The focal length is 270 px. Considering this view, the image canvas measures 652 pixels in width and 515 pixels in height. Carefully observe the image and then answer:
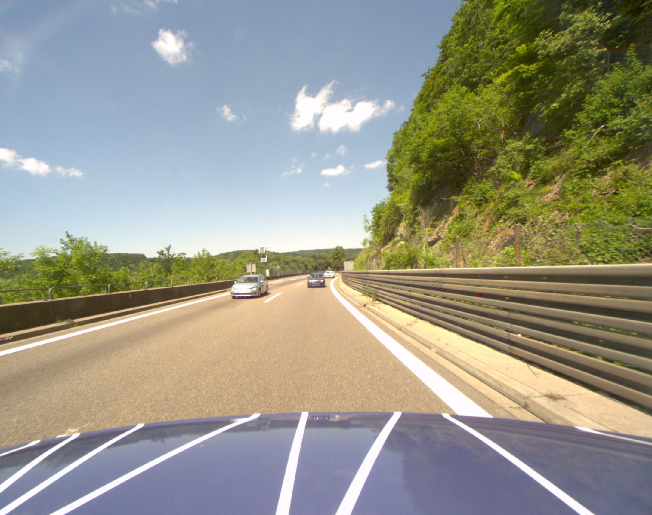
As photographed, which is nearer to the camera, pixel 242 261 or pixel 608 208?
pixel 608 208

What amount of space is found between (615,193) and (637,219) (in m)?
1.89

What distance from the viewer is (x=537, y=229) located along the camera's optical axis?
31.6ft

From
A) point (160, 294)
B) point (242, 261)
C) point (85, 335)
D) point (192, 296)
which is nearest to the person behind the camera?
point (85, 335)

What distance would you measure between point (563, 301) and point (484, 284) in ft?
4.75

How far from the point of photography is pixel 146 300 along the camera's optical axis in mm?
12402

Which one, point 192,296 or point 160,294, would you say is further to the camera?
point 192,296

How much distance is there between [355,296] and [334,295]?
2.15 m

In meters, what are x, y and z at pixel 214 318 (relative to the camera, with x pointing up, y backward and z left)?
(-2.34, -10.09, 4.31)

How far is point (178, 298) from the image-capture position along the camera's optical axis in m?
15.5

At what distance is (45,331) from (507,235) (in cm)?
1571

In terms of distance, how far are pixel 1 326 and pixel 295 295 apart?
1340 cm

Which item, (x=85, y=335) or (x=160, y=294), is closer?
(x=85, y=335)

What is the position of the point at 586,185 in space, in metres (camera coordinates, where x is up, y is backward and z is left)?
(1.86, -7.89, -6.78)

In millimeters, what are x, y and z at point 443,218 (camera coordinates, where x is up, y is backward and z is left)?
(2920, -22274, -8955)

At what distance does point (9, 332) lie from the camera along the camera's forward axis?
21.3 ft

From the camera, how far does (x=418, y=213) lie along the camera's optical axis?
2662 cm

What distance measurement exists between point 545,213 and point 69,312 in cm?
1514

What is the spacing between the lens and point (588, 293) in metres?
3.07

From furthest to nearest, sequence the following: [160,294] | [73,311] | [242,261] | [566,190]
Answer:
[242,261] → [160,294] → [566,190] → [73,311]

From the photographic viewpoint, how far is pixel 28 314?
7024mm

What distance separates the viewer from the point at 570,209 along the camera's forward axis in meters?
7.97

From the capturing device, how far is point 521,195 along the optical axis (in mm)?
11493
